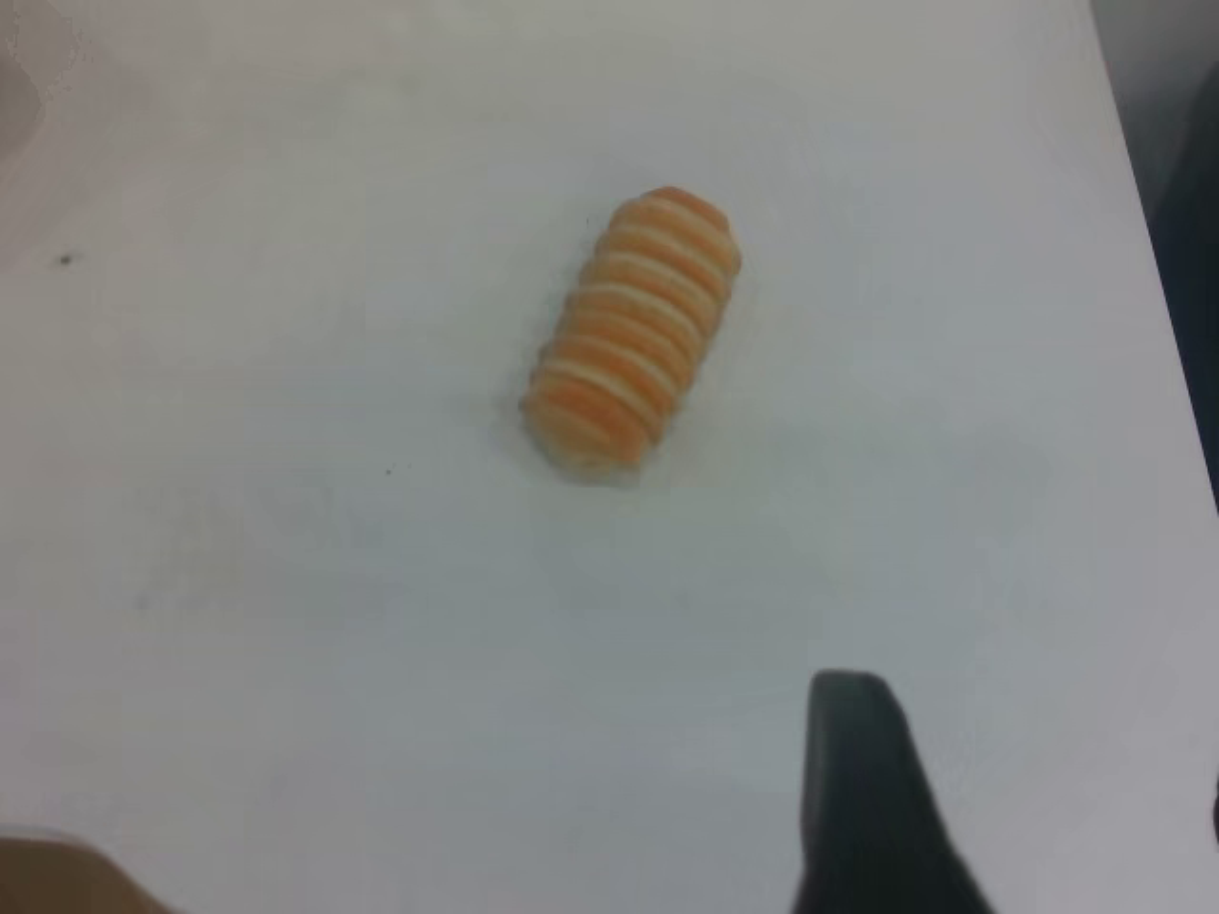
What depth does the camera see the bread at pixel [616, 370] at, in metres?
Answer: 0.46 metres
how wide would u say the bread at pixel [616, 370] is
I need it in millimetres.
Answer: 61 millimetres
